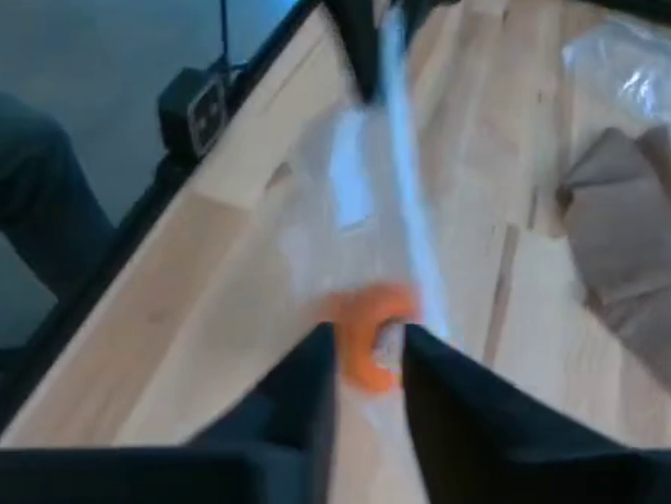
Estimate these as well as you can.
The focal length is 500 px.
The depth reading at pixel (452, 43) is 51 centimeters.
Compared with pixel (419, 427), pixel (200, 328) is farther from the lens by 20 centimeters.
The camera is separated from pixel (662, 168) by 43 centimeters.
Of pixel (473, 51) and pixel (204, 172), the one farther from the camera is pixel (473, 51).
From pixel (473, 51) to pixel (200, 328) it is 39 centimeters.
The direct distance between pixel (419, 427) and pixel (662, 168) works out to 44 centimeters.
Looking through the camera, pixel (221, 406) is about 27 centimeters away.
